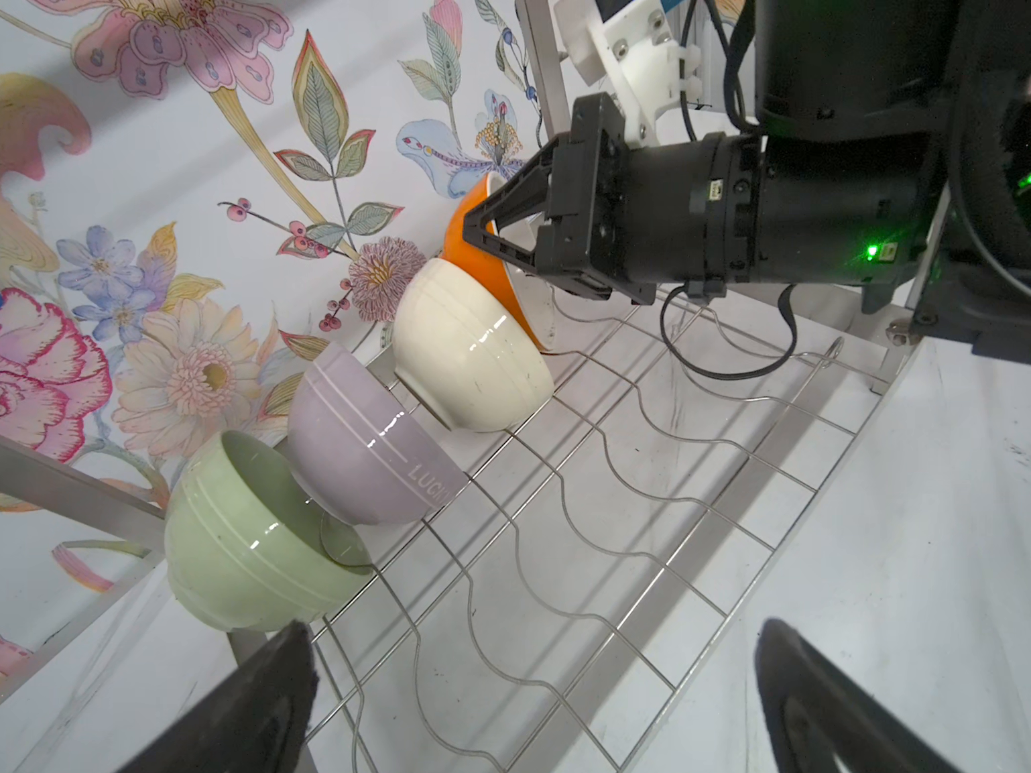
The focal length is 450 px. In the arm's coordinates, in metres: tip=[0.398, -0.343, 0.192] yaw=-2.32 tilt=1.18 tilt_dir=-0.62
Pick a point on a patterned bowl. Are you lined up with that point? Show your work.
Patterned bowl: pixel (267, 562)
Spot straight below the gripper: (633, 734)
Offset right in the picture ~ -0.147 m
Offset up in the picture ~ 0.056 m
Picture right, in the arm's axes = (cos(yaw), sin(yaw)) = (cos(-2.32), sin(-2.32)) = (-0.681, -0.732)
Picture up, in the arm's axes = (-sin(yaw), cos(yaw)) = (0.732, -0.681)
Move = offset right * picture right + offset up * picture up = -0.147 * (-0.681, -0.732) + 0.056 * (0.732, -0.681) = (0.141, 0.069) m
Goal = tip + move = (0.398, -0.343) + (0.141, 0.069) = (0.539, -0.274) m
Distance to move = sqrt(0.141**2 + 0.069**2) = 0.157 m
Lined up (within 0.02 m)? 0.157 >= 0.02, so no
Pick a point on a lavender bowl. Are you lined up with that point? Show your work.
Lavender bowl: pixel (375, 470)
Spot straight below the gripper: (633, 734)
Offset right in the picture ~ -0.103 m
Offset up in the picture ~ 0.096 m
Picture right, in the arm's axes = (cos(yaw), sin(yaw)) = (cos(-2.32), sin(-2.32)) = (-0.681, -0.732)
Picture up, in the arm's axes = (-sin(yaw), cos(yaw)) = (0.732, -0.681)
Move = offset right * picture right + offset up * picture up = -0.103 * (-0.681, -0.732) + 0.096 * (0.732, -0.681) = (0.140, 0.010) m
Goal = tip + move = (0.398, -0.343) + (0.140, 0.010) = (0.538, -0.333) m
Distance to move = sqrt(0.140**2 + 0.010**2) = 0.140 m
Lined up (within 0.02 m)? 0.140 >= 0.02, so no
